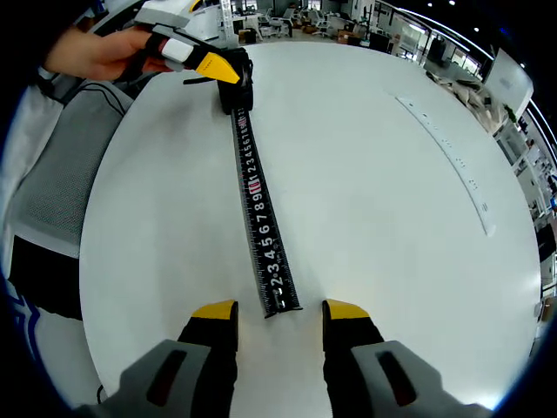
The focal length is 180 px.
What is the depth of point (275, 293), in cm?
11.5
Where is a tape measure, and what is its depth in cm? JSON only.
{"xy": [277, 291], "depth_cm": 11.5}
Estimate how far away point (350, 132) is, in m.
0.20
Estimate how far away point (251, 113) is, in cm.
21.4
